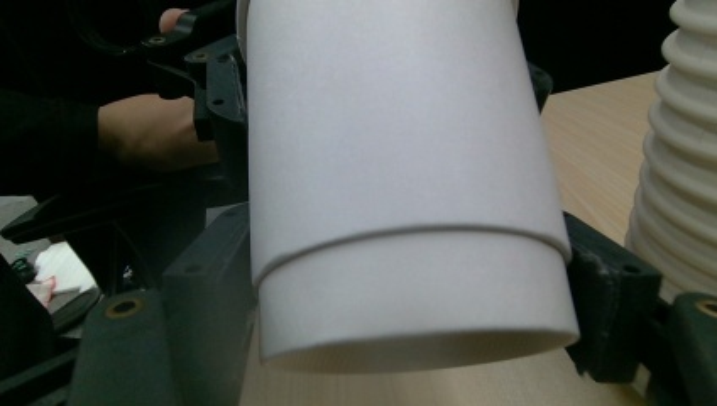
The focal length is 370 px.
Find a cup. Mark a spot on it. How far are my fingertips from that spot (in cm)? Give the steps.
Where the fingertips would meet: at (387, 224), depth ≈ 11.2 cm
Cup: at (398, 170), depth ≈ 5.8 cm
Ahead = object depth - fingertip depth = 5.8 - 11.2 = -5.4 cm
Right of the fingertips ≈ -0.2 cm
Down from the fingertips ≈ -1.2 cm
Distance = √(ahead² + right² + down²) = √((-5.4)² + (-0.2)² + (-1.2)²) = 5.5 cm
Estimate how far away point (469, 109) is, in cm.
6.3
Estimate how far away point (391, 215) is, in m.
0.056
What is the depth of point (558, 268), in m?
0.064
